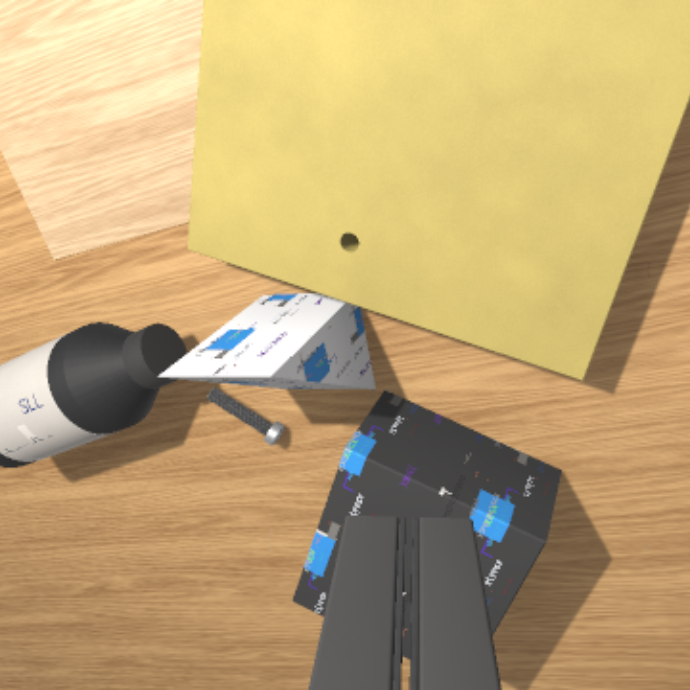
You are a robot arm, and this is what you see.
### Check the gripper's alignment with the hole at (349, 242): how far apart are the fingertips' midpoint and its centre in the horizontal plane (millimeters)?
98 millimetres

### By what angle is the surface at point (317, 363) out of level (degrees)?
90°

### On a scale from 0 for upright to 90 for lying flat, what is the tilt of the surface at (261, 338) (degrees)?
0°

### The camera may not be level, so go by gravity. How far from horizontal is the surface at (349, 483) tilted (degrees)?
0°

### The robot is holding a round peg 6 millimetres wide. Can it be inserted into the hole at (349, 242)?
yes

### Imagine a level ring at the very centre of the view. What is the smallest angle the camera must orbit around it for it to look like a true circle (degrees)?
34°

